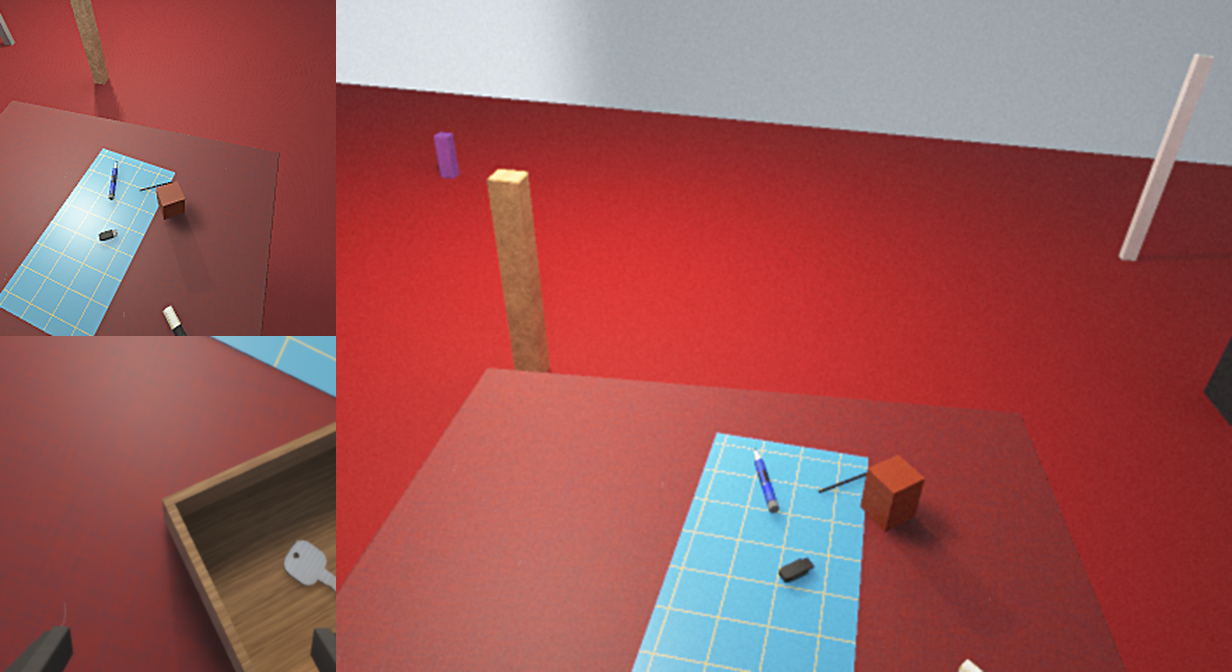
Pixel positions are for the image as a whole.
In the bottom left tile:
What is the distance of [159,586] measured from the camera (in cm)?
17.0

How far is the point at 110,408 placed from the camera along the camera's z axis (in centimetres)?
19.4

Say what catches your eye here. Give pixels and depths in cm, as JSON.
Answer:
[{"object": "key", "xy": [315, 570], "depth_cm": 16.5}]

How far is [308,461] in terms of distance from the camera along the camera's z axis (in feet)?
0.601

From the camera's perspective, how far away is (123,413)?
0.635 ft

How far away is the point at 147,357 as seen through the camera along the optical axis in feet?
0.664

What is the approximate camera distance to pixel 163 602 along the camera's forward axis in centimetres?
16.8

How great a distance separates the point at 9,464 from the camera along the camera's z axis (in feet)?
0.610
